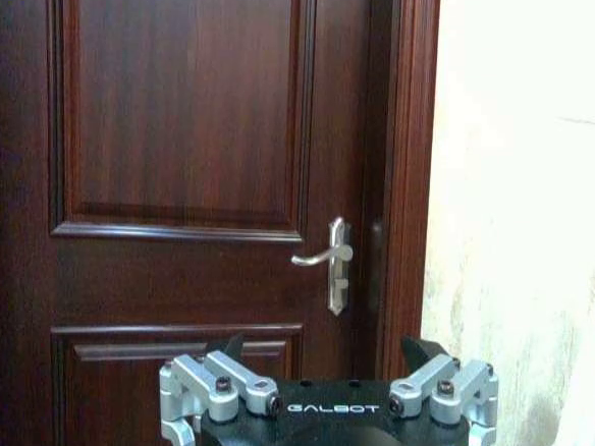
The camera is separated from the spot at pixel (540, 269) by sixty-one centimetres.
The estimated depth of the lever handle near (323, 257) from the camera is fifty-nine centimetres.
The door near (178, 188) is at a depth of fifty-eight centimetres.
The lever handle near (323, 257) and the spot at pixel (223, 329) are twenty-one centimetres apart.
